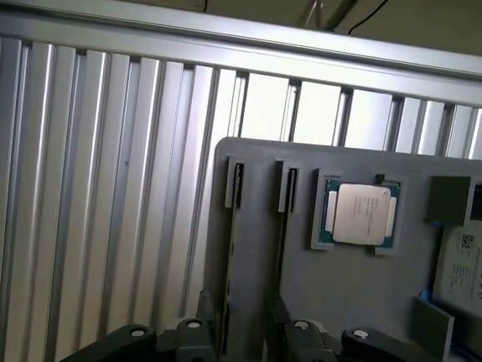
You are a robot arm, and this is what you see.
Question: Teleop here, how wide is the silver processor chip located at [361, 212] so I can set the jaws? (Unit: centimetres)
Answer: Just about 3.7 centimetres.

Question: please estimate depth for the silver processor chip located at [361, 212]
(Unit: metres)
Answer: 0.231 metres or so.

